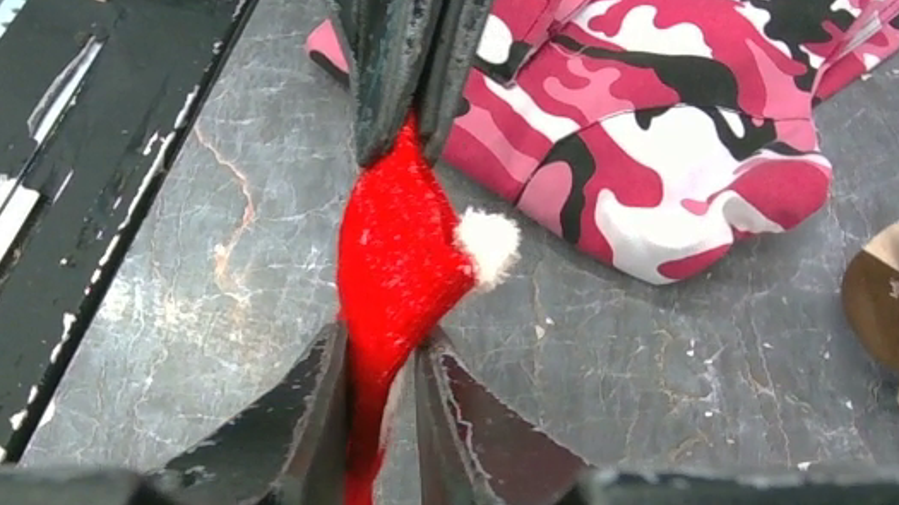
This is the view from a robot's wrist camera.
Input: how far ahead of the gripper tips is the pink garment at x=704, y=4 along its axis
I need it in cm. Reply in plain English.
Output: The axial distance from the jaws to the pink garment at x=704, y=4 is 29.9cm.
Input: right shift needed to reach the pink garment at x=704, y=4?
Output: Yes
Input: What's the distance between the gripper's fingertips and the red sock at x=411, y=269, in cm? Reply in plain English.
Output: The Euclidean distance from the gripper fingertips to the red sock at x=411, y=269 is 2.2cm.
